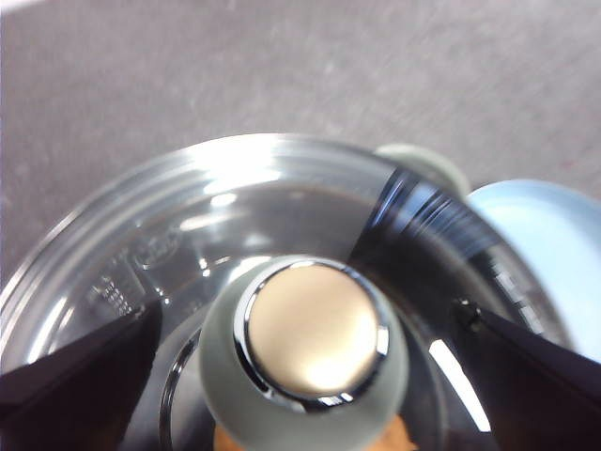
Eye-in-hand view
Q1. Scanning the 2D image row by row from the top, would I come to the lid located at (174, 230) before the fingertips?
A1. Yep

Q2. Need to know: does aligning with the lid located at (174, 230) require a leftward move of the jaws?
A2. Yep

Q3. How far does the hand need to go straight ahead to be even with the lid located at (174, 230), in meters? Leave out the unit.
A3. 0.090

